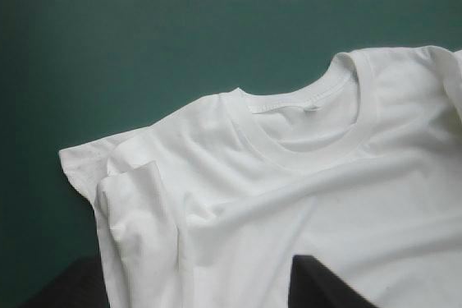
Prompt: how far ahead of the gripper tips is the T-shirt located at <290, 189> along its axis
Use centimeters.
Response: 27.5 centimeters more.

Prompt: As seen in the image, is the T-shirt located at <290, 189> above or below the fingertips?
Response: The T-shirt located at <290, 189> appears above the fingertips in the image.

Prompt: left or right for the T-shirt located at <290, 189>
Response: From what I can see, right.

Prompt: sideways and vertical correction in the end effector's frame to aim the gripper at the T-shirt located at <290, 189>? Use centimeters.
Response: You'd move 9.5 centimeters to the right and 8.4 centimeters down.

